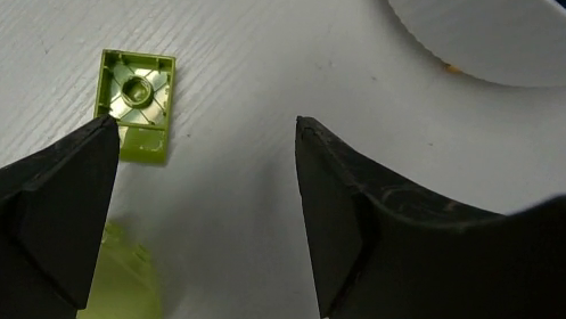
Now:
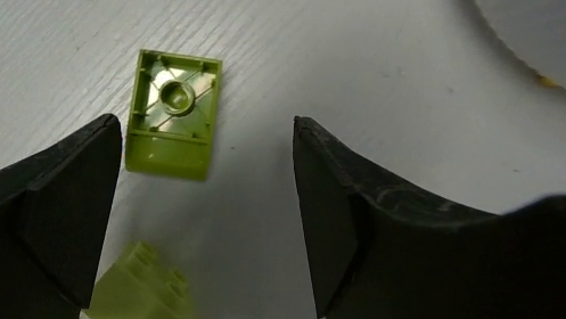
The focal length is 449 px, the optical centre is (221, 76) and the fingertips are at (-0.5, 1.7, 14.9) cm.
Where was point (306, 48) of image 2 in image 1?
[251, 46]
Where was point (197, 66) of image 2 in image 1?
[154, 63]
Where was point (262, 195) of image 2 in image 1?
[216, 176]
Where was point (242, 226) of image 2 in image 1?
[199, 204]
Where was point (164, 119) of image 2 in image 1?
[126, 111]
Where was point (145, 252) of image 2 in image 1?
[112, 227]
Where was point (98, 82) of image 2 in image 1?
[66, 81]
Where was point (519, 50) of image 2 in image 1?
[427, 42]
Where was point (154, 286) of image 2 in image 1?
[121, 254]
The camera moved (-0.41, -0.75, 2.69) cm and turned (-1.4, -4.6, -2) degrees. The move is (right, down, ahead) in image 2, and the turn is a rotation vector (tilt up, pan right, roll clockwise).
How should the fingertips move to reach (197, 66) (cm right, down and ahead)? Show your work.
Match in image 1: (154, 63)
Lens distortion: small
Without the rotation = (154, 63) rotated by (1.4, 4.6, 2) degrees = (191, 50)
Shift in y = 50 - 66 = -16 px
Pixels from centre = 50 - 76 = -26 px
Depth = (focal length × move down - pixels from centre × move ahead) / shift = (449 × (-0.75) - (-26) × 2.69) / (-16) = (-336.75 - (-69.94)) / (-16) = -266.81 / (-16) = 16.7 cm
Right of the camera = (x - centre x) × depth / focal length = (197 - 221) × 16.7 / 449 = -0.9 cm
Down from the camera = (y - centre y) × depth / focal length = (66 - 76) × 16.7 / 449 = -0.4 cm
Offset = (right, down, depth) - fingertips = (-0.9, -0.4, 16.7) - (-0.5, 1.7, 14.9) = (-0.4, -2.1, 1.8) cm
Would the fingertips close on that exact spot? no
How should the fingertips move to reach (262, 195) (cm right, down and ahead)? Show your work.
Match in image 1: (216, 176)
Lens distortion: small
Without the rotation = (216, 176) rotated by (1.4, 4.6, 2) degrees = (249, 165)
Shift in y = 165 - 195 = -30 px
Pixels from centre = 165 - 76 = 89 px
Depth = (focal length × move down - pixels from centre × move ahead) / shift = (449 × (-0.75) - 89 × 2.69) / (-30) = (-336.75 - 239.41) / (-30) = -576.16 / (-30) = 19.2 cm
Right of the camera = (x - centre x) × depth / focal length = (262 - 221) × 19.2 / 449 = 1.8 cm
Down from the camera = (y - centre y) × depth / focal length = (195 - 76) × 19.2 / 449 = 5.1 cm
Offset = (right, down, depth) - fingertips = (1.8, 5.1, 19.2) - (-0.5, 1.7, 14.9) = (2.3, 3.4, 4.3) cm
Would the fingertips close on that exact spot? no
